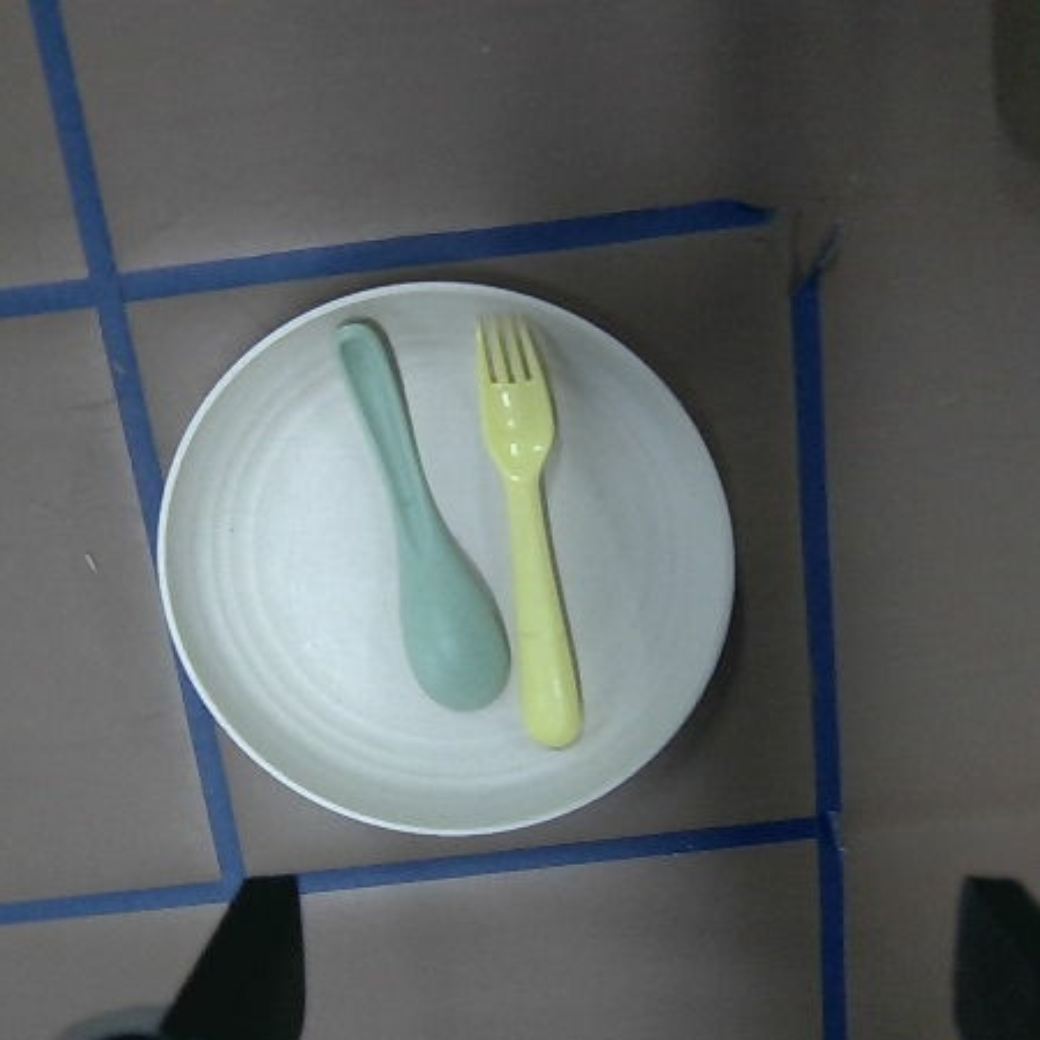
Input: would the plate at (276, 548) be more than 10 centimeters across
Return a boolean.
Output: True
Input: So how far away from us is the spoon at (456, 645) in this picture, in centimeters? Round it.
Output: 40 centimeters.
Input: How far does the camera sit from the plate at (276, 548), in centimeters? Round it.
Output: 39 centimeters.
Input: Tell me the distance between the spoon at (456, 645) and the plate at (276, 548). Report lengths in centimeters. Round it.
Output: 8 centimeters.
